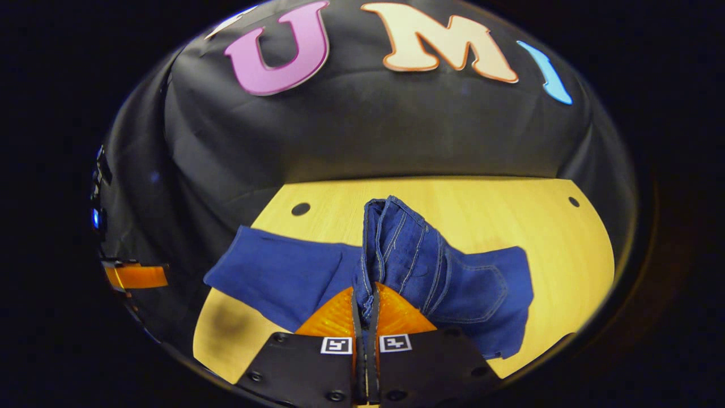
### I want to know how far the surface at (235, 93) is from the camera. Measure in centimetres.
22.7 cm

